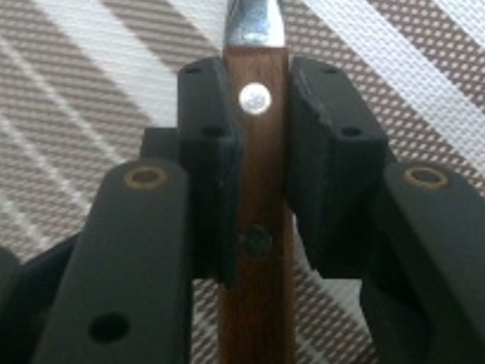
### What's the camera's distance to the brown wooden handle at <257, 223>?
A: 5.7 cm B: 17.5 cm C: 10.0 cm D: 30.8 cm
C

### Tell me how far into the scene point <353, 67> sits, measured from the camera.
A: 20.1 cm B: 12.0 cm
B

### distance from camera to point <313, 25>?
A: 5.6 cm B: 25.6 cm C: 11.9 cm
C

### Need to know if point <391, 338> is further from the camera than point <382, 27>.
A: No B: Yes
A

